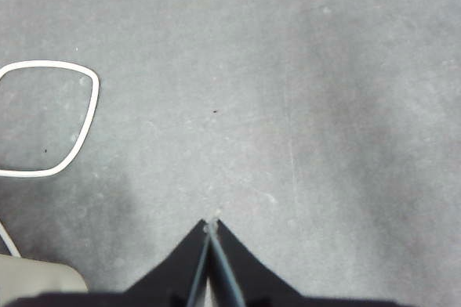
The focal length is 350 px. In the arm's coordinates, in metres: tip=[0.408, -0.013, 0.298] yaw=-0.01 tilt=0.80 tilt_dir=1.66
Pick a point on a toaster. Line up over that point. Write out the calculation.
Toaster: pixel (13, 280)
Going straight down, the gripper lands at: (239, 284)
Error right in the picture ≈ -0.159 m
Error up in the picture ≈ -0.009 m
Picture right, in the arm's axes = (cos(yaw), sin(yaw)) = (cos(-0.01), sin(-0.01)) = (1.000, -0.010)
Picture up, in the arm's axes = (-sin(yaw), cos(yaw)) = (0.010, 1.000)
Move = error right · picture right + error up · picture up = -0.159 · (1.000, -0.010) + (-0.009) · (0.010, 1.000) = (-0.159, -0.007) m
New position = tip + move = (0.408, -0.013) + (-0.159, -0.007) = (0.249, -0.020) m
Length of the move = √((-0.159)² + (-0.007)²) = 0.159 m
Lined up already (within 0.02 m)? 0.159 ≥ 0.02, so no
